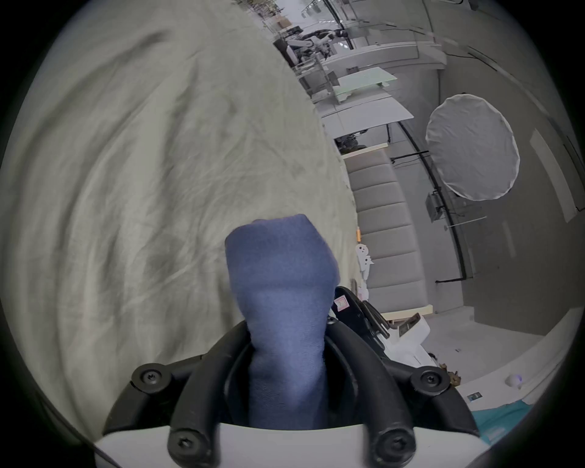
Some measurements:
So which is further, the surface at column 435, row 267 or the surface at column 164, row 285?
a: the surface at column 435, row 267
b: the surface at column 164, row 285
a
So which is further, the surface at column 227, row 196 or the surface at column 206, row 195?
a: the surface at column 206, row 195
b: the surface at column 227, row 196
b
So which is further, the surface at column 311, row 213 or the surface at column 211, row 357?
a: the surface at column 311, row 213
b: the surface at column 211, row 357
a
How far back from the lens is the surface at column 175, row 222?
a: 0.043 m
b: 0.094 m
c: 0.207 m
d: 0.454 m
b
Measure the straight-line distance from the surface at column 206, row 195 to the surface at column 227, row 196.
0.023 m
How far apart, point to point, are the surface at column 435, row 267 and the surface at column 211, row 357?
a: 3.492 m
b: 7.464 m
b
